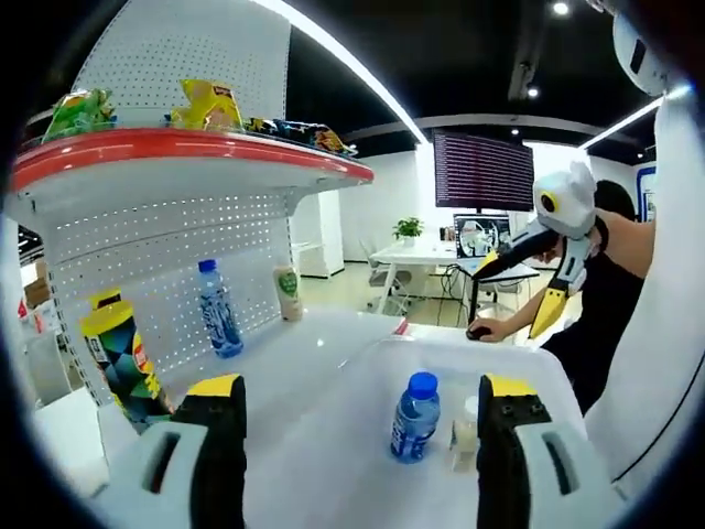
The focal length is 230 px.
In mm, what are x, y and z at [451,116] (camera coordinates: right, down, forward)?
(1481, -2473, 2984)

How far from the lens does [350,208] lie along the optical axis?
16.923 feet

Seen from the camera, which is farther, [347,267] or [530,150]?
[347,267]

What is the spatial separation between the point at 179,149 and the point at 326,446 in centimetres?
35.8

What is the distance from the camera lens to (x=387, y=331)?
515 mm

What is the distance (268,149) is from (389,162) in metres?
4.924

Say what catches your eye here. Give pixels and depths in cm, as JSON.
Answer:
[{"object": "white shopping basket", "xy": [485, 355], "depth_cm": 29.4}, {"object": "blue-capped drink bottle", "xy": [415, 417], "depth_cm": 26.6}, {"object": "small white-capped bottle", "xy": [468, 432], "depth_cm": 23.7}, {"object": "green label", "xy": [288, 293], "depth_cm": 57.8}, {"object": "blue bottle", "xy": [219, 309], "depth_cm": 39.6}, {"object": "counter shelf", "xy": [295, 360], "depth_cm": 41.5}]

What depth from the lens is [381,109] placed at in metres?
3.160

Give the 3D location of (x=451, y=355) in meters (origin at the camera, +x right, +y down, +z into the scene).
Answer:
(0.139, 0.134, 0.319)

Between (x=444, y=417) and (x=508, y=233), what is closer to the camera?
(x=444, y=417)

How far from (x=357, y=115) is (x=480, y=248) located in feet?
11.399

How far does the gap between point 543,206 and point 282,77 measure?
845 mm

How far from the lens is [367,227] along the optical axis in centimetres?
506.7

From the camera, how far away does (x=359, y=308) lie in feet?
9.653

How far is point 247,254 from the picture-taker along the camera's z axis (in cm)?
56.6

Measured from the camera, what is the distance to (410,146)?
4.354 metres

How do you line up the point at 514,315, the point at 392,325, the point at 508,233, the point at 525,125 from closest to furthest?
the point at 392,325, the point at 514,315, the point at 508,233, the point at 525,125

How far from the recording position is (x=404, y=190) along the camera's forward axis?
4.590 m
